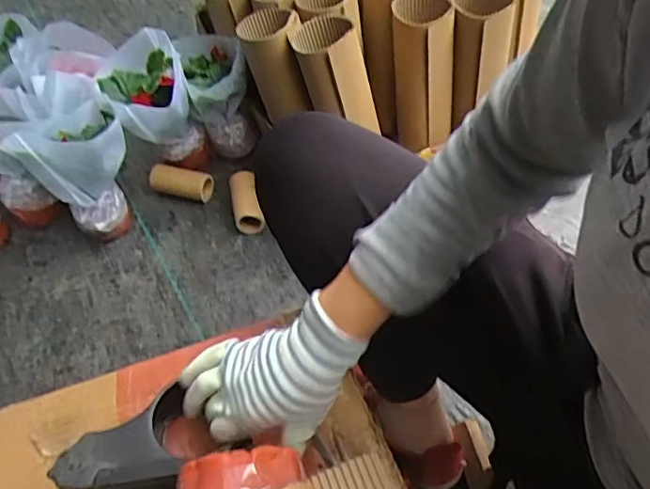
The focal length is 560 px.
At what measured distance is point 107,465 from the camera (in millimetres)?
436

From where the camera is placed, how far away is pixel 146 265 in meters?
0.938

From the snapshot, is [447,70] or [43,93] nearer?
[447,70]

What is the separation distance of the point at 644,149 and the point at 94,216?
844 millimetres

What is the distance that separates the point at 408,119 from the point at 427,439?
620 millimetres

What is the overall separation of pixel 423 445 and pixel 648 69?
0.514 m

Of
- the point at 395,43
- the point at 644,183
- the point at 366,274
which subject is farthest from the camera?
the point at 395,43

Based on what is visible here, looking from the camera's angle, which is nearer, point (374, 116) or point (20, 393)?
point (20, 393)

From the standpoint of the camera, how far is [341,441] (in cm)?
51.2

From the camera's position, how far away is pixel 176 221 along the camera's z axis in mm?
996

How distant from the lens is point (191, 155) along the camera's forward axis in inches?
40.52

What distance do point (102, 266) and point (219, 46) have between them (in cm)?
43.1

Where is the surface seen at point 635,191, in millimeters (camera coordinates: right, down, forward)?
(137, -23, 245)

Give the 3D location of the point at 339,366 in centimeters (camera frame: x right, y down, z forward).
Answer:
(1.1, 9.4, 42.9)

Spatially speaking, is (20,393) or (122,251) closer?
(20,393)

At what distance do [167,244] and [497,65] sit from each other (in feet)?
2.001

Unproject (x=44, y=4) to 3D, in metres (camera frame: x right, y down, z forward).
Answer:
(-0.779, -0.667, 1.550)

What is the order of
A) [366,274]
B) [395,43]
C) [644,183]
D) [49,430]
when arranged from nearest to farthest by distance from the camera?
[644,183], [366,274], [49,430], [395,43]

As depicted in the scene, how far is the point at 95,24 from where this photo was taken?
1.512 meters

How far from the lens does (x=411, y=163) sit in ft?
1.759

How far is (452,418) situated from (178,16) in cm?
121.0

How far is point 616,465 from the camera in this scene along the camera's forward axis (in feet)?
1.201

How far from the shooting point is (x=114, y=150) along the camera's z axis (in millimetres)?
863
